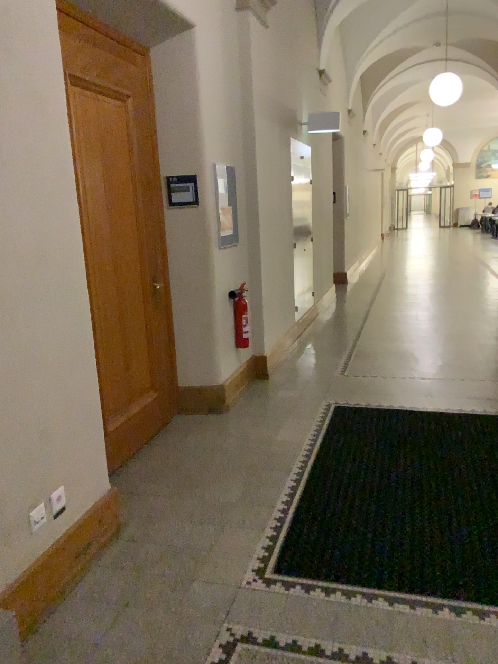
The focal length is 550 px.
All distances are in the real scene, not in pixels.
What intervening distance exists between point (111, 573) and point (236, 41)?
390 centimetres

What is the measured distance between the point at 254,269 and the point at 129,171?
162cm

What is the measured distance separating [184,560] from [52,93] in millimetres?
2009

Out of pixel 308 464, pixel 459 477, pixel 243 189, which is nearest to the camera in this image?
pixel 459 477

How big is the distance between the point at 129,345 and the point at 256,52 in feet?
9.36

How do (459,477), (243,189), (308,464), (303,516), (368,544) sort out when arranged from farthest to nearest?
(243,189) > (308,464) > (459,477) > (303,516) > (368,544)

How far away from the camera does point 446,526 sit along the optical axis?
255 centimetres

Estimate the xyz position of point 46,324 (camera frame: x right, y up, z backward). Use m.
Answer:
(-0.78, 0.00, -2.13)

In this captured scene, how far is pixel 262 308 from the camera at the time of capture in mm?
4945

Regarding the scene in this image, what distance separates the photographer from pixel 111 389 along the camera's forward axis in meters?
3.22

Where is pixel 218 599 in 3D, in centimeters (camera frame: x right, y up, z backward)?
(-12, -106, -213)

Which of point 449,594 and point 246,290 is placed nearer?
point 449,594

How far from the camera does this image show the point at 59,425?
7.30ft

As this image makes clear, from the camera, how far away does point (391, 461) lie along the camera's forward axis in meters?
3.18

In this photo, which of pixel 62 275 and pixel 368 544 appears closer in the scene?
pixel 62 275

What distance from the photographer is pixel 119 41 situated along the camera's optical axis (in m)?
3.31

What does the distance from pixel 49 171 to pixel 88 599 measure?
1.69 meters

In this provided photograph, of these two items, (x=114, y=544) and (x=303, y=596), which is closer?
(x=303, y=596)

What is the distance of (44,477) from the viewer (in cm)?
214

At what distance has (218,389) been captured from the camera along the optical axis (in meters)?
4.15

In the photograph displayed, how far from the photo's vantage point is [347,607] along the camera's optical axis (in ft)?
6.73

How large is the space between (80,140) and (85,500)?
1.79 meters

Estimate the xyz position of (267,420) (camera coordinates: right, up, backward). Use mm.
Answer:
(138, -685, -3939)
